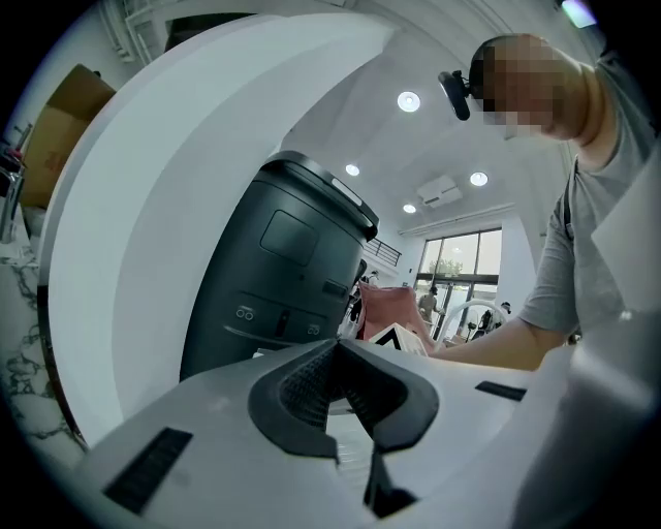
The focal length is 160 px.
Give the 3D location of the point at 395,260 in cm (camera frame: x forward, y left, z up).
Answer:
(733.9, -305.6, 15.8)

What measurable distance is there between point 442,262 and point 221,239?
7339 mm

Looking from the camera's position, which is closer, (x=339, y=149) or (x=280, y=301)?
(x=280, y=301)

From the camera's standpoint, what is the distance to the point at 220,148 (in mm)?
169

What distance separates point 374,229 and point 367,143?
5.841 metres

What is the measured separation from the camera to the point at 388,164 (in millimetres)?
5063

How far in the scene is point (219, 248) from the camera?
15.01 inches

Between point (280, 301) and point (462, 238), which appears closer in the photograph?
point (280, 301)

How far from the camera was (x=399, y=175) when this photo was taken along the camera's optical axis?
5266 millimetres

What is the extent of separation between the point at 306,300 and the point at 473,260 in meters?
6.641

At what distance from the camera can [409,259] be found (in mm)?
7159

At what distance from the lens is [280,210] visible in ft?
1.407

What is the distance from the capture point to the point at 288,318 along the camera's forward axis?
46.2cm

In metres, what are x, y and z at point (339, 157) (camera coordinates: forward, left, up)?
(5.673, -0.274, 4.370)

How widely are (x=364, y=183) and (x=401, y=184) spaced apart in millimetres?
1621

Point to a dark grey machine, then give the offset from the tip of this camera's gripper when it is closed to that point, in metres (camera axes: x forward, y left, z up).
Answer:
(285, 278), offset (0.339, 0.147, 0.011)

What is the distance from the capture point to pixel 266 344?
41.7cm
